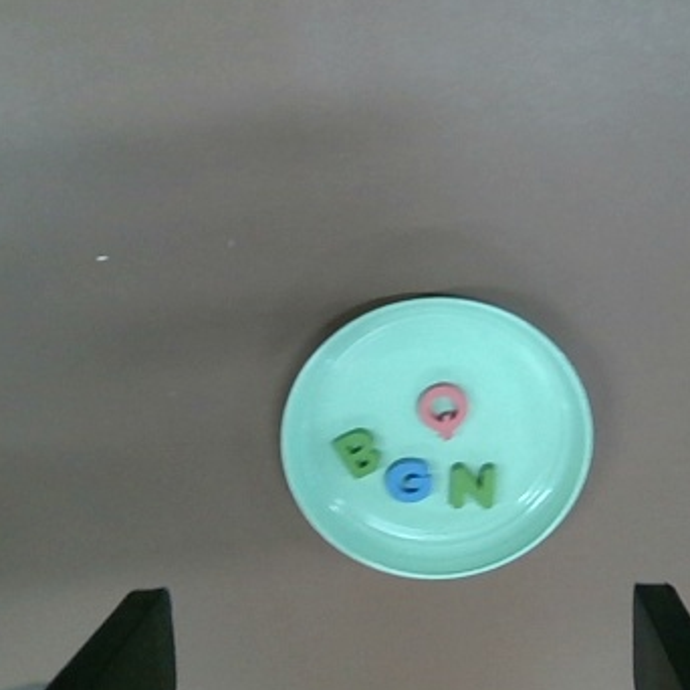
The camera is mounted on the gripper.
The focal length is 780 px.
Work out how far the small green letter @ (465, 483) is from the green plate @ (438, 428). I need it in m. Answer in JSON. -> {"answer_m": 0.044}
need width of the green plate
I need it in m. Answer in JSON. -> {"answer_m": 0.199}
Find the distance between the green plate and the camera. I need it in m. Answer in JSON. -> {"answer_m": 0.518}
